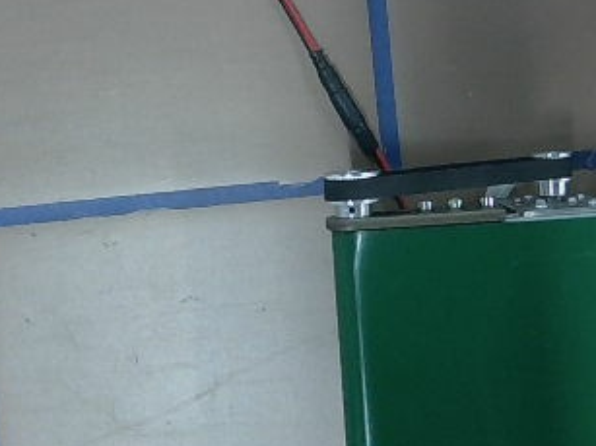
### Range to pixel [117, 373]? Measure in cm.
51.0

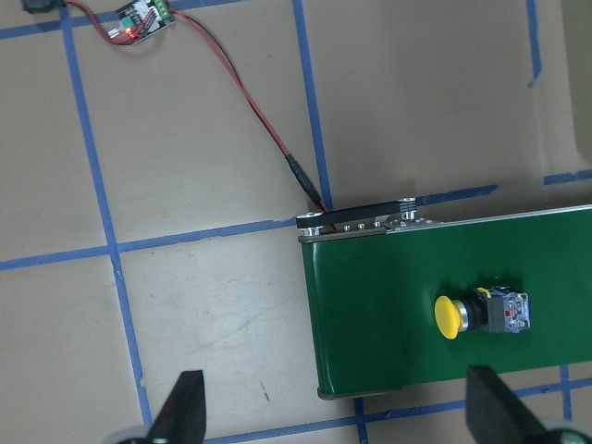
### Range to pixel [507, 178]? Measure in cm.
47.6

